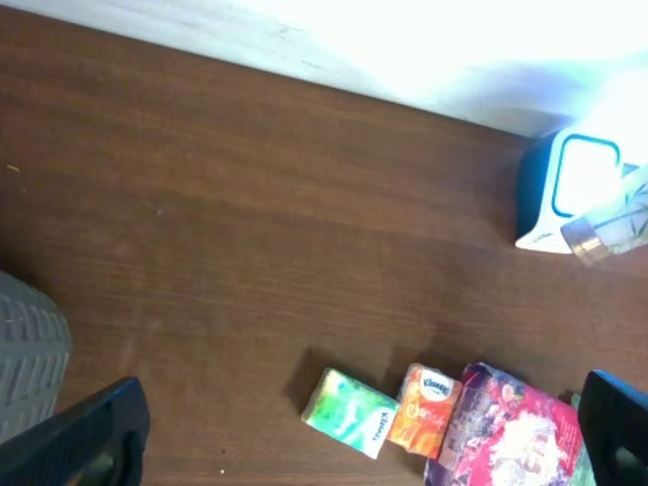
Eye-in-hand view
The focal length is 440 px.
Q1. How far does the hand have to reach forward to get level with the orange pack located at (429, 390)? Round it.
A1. Looks like 25 cm.

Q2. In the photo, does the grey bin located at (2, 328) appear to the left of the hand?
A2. yes

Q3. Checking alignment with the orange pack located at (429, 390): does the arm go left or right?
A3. Easy: right.

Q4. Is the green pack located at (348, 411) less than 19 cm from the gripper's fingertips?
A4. no

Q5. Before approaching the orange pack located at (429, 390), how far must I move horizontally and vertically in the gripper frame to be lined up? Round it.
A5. Move the gripper 6 cm right and 24 cm down.

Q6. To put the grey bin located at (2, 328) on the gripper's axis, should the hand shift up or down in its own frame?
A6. In the gripper's own frame, the vertical direction toward the grey bin located at (2, 328) is down.

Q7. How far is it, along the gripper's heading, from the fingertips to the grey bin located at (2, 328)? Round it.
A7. Around 11 cm forward.

